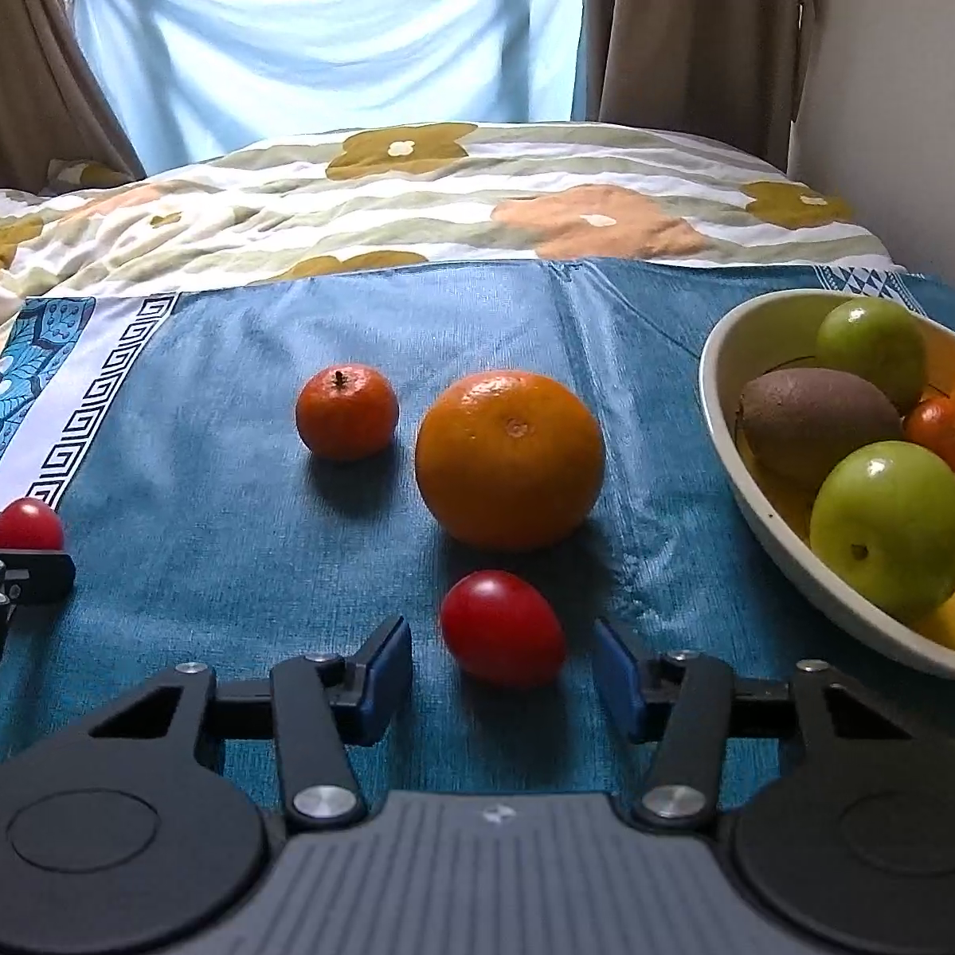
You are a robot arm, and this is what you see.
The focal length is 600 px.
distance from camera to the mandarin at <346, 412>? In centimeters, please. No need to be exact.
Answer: Approximately 20 centimeters.
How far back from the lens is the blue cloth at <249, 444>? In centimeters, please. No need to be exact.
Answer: 22 centimeters.
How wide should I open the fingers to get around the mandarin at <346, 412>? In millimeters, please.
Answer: My estimate is 38 millimeters.
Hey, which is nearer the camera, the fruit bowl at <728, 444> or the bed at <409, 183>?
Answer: Pretty sure it's the fruit bowl.
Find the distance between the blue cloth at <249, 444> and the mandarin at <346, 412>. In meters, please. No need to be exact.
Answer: About 0.05 meters, straight-line.
